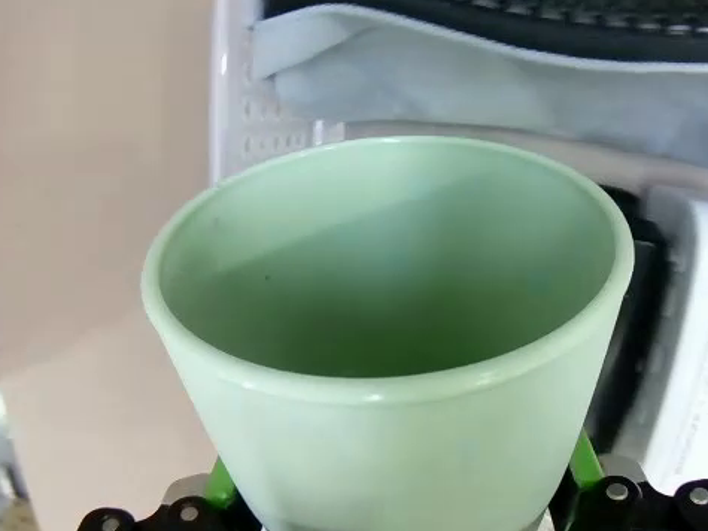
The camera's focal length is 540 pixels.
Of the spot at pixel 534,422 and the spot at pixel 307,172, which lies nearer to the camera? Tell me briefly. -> It's the spot at pixel 534,422.
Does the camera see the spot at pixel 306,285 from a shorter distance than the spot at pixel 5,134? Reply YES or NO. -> YES
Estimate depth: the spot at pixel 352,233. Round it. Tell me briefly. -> I'd estimate 14 centimeters.
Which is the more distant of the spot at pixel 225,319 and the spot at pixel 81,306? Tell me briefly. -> The spot at pixel 81,306 is more distant.
